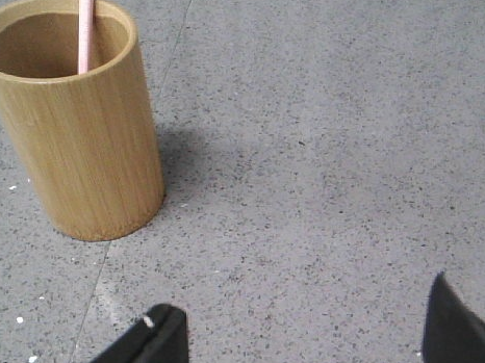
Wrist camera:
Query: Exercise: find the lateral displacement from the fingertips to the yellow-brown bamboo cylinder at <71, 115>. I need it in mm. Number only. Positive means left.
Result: +115
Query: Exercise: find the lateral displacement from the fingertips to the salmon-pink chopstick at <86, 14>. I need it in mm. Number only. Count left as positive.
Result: +119
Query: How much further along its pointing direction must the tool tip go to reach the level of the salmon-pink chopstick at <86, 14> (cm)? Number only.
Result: 20.5
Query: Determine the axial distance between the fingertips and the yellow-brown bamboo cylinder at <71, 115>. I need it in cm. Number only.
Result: 15.7
